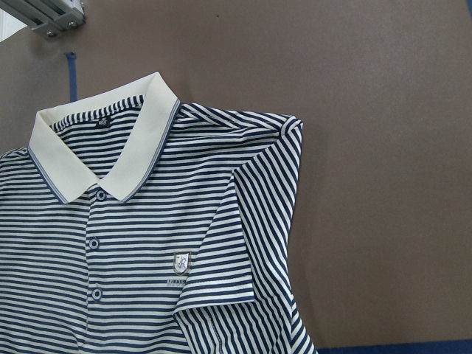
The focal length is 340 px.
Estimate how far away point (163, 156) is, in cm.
33.4
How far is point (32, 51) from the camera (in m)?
0.427
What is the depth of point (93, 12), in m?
0.402
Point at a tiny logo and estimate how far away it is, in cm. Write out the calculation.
Pixel: (181, 257)
Opposite edges: (180, 274), (182, 252)
Size in the image = √((182 - 180)² + (274 - 252)²) = 22 px
True size ≈ 2.0 cm
Distance = focal length · true size / size in the image = 340 · 2.0 / 22 = 30.9 cm
